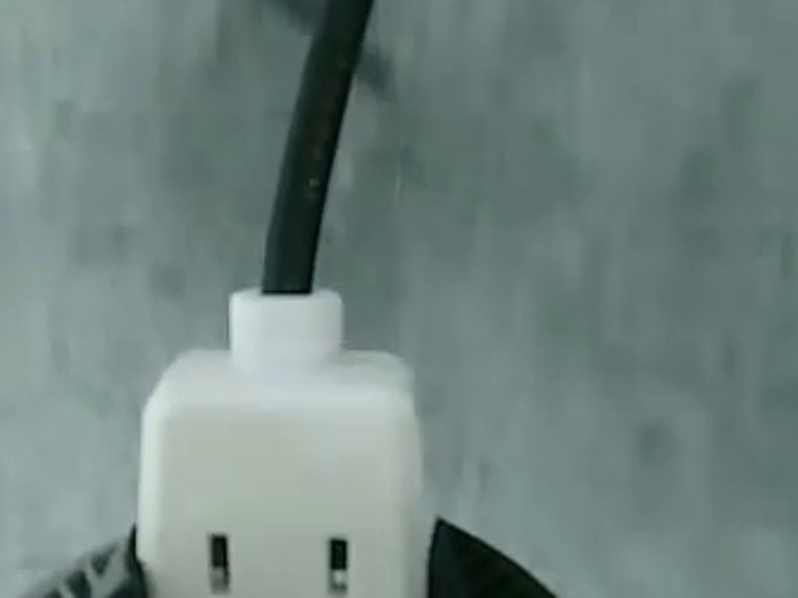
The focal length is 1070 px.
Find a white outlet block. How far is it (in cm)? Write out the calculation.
Pixel: (282, 499)
Endpoints: (135, 549), (428, 562)
Apparent span = √((428 − 135)² + (562 − 549)²) = 293 px
Real span ≈ 3.2 cm
Depth = focal length × real span ÷ apparent span = 1070 × 3.2 ÷ 293 = 11.7 cm
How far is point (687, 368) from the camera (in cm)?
17.5
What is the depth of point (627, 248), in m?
0.17
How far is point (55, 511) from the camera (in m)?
0.23
